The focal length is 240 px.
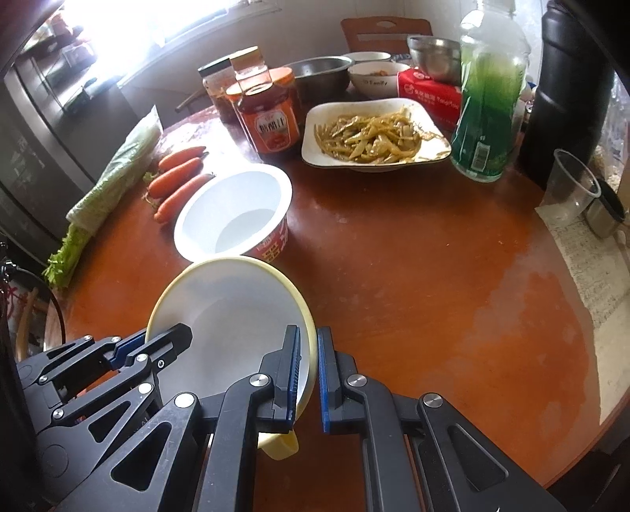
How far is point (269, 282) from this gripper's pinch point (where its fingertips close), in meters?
0.039

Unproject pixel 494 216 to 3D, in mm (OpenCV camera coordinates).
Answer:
(186, -54, 190)

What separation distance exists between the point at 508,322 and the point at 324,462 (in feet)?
0.578

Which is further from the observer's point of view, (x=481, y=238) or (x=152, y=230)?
(x=152, y=230)

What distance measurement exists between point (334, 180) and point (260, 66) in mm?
157

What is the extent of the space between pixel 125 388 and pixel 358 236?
0.205 m

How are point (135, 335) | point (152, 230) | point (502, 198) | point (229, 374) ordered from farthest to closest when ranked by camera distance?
point (152, 230) → point (502, 198) → point (229, 374) → point (135, 335)

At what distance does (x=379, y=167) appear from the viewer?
21.1 cm

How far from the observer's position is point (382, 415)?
0.200ft

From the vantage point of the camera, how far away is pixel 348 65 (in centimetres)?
31.0

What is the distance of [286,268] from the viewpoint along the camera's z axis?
213 millimetres

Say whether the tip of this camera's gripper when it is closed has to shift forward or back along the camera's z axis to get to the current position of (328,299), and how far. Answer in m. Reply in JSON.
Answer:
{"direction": "forward", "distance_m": 0.062}

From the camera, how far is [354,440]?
13.5 centimetres

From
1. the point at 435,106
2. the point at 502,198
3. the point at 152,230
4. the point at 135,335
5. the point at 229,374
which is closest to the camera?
the point at 135,335

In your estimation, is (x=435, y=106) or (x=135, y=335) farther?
(x=435, y=106)

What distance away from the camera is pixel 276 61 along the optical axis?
84.3 centimetres

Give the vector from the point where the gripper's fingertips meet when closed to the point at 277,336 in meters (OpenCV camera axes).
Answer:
(-0.023, 0.007, 0.023)

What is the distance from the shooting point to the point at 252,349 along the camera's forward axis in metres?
0.154

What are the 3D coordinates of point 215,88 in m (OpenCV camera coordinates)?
(-0.184, -0.351, 0.347)

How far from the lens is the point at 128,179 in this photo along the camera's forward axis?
37.1cm

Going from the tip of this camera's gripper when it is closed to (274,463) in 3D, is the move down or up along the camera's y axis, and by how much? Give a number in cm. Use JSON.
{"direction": "down", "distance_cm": 10.6}

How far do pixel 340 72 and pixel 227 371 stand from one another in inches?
17.72

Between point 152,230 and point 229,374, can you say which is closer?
point 229,374

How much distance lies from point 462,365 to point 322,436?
0.367 ft

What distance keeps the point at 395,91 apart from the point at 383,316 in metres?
0.343

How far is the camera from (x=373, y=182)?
24.1cm

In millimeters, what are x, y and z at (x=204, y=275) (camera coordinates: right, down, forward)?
(-68, 4, 146)
